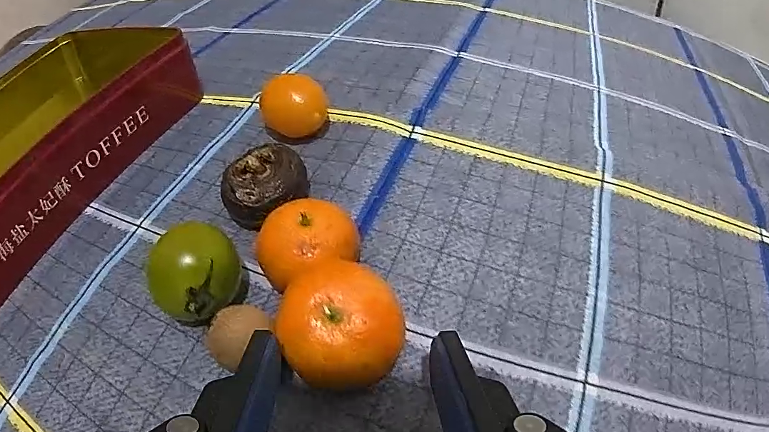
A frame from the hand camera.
Measured in 3D, the distance from the small brown fruit at (231, 329) to the orange fruit at (338, 325) is 3.7 cm.
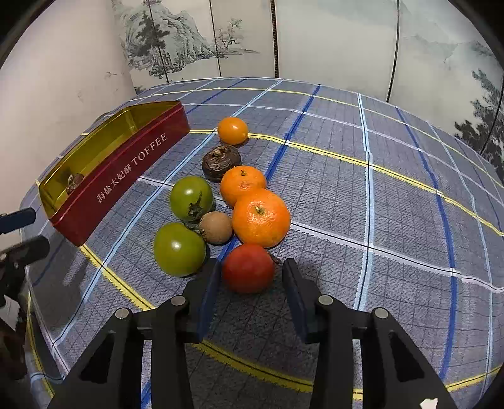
Measured in 3D, the distance from the green fruit at (179, 249) to the red fruit at (249, 266) is 4.4 cm.
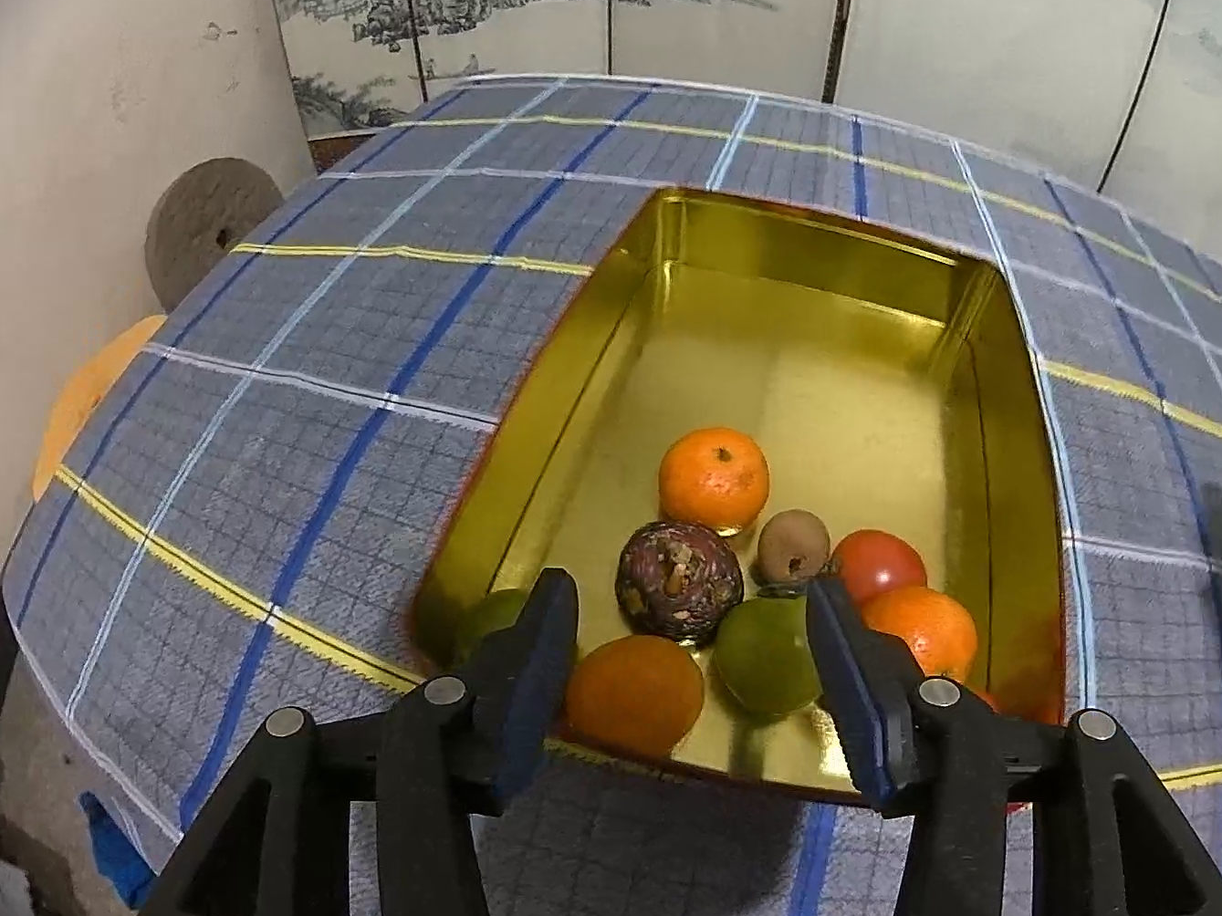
Measured in 3D, the distance from the smooth round orange at (714, 471) to the red tomato at (871, 561) is 5.7 cm.
